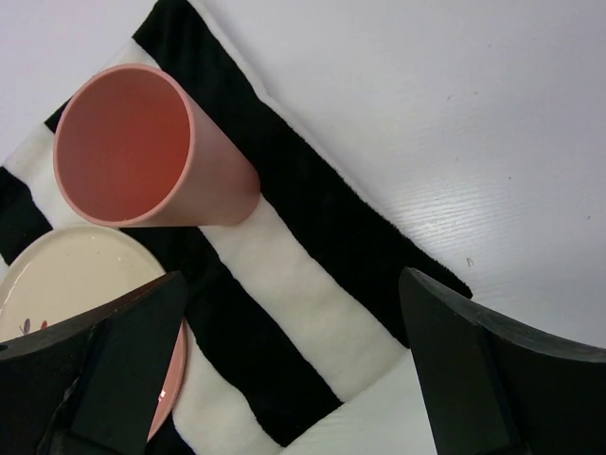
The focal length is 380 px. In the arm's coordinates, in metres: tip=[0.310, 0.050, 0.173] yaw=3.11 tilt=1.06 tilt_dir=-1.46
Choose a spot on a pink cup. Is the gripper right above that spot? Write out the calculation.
Pink cup: pixel (142, 152)
Where the gripper would land: (345, 285)
Gap right in the image ≈ -0.121 m
Gap up in the image ≈ 0.088 m
Image right, in the arm's axes = (cos(yaw), sin(yaw)) = (cos(3.11), sin(3.11)) = (-1.000, 0.032)
Image up, in the arm's axes = (-sin(yaw), cos(yaw)) = (-0.032, -1.000)
Move = gap right × image right + gap up × image up = -0.121 × (-1.000, 0.032) + 0.088 × (-0.032, -1.000) = (0.118, -0.092) m
New position = tip + move = (0.310, 0.050) + (0.118, -0.092) = (0.428, -0.042) m
Distance to move = √(0.118² + (-0.092)²) = 0.150 m
Lined up (within 0.02 m)? 0.150 ≥ 0.02, so no
